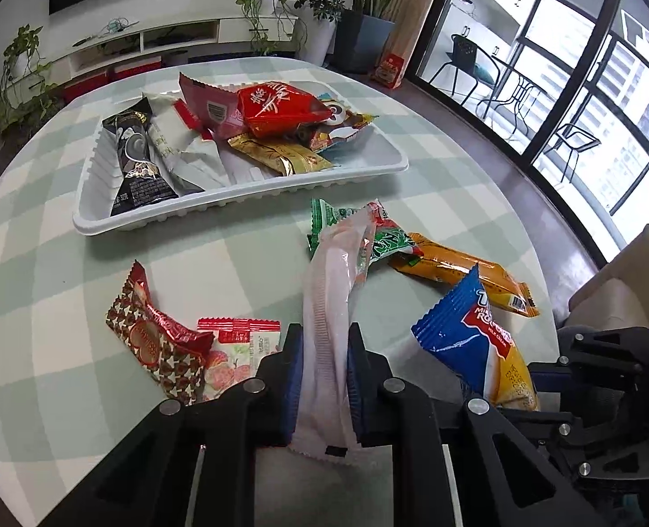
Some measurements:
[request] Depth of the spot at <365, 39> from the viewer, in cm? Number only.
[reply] 167.7
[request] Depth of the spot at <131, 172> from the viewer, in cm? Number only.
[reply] 16.1
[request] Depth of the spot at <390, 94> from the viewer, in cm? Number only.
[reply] 188.4
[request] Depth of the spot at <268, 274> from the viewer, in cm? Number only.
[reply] 18.0
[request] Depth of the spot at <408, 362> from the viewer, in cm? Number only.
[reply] 16.4
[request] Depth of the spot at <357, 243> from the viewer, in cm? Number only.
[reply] 12.4
